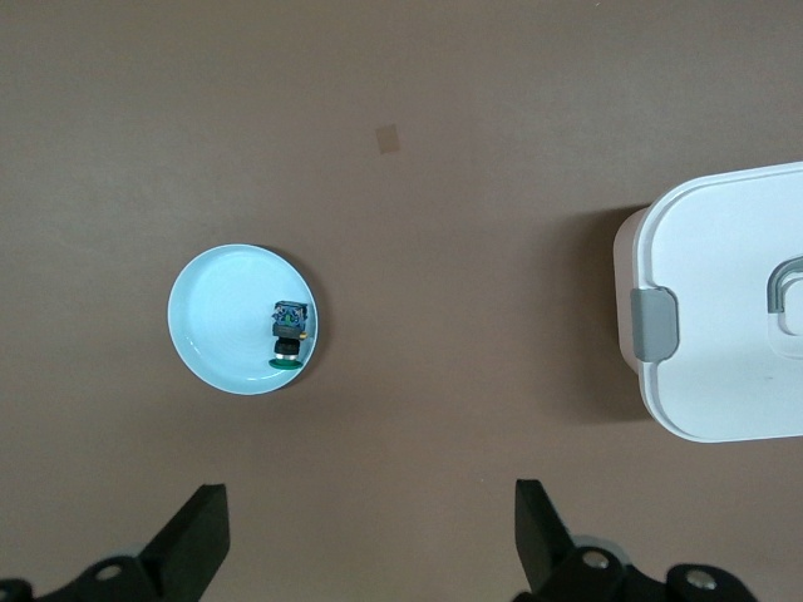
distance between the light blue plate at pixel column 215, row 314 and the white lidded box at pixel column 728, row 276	54 cm.
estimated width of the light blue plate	19 cm.
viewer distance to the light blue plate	60 cm.
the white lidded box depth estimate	41 cm.
